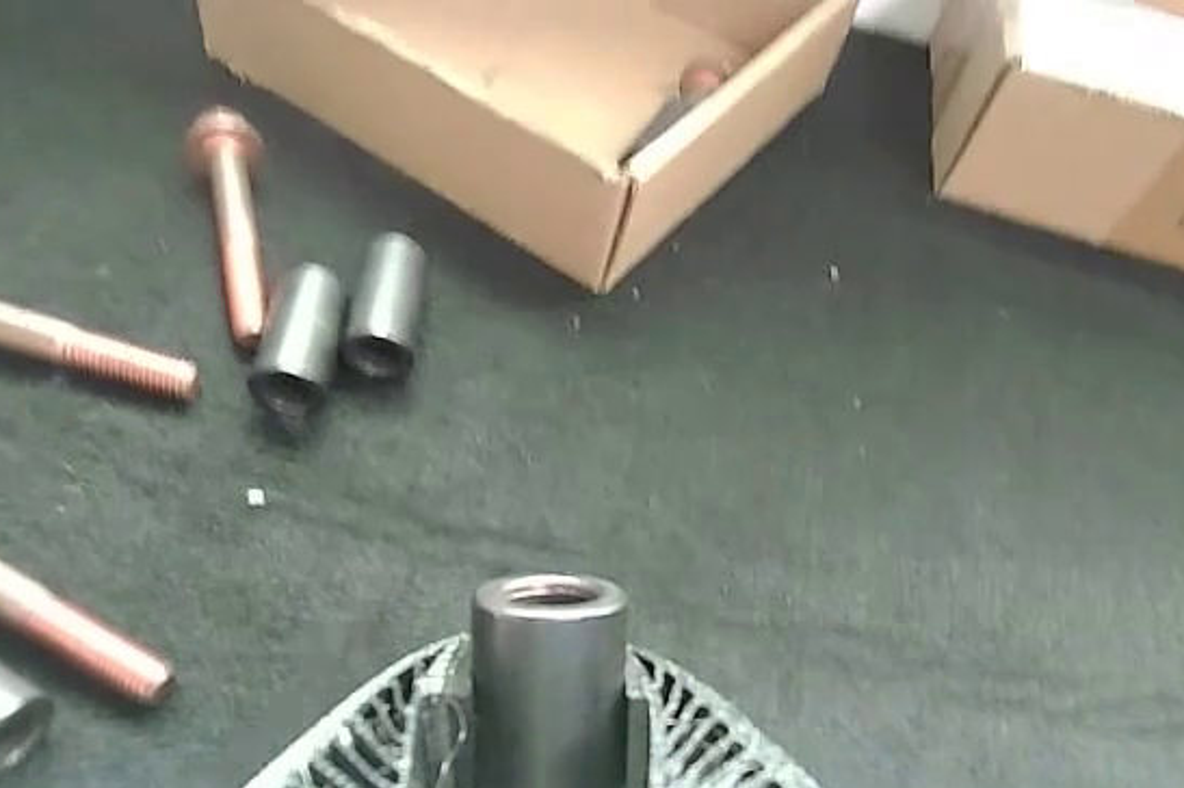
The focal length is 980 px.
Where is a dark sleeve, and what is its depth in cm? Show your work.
Position in the image: (548, 756)
Endpoints: (470, 735), (626, 738)
Size in pixels = √((626 - 470)² + (738 - 735)²) = 156 px
Physical size ≈ 1.9 cm
Distance = focal length × physical size / size in pixels = 980 × 1.9 / 156 = 11.9 cm
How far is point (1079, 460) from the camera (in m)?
0.281
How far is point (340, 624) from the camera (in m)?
0.212
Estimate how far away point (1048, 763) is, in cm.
22.5
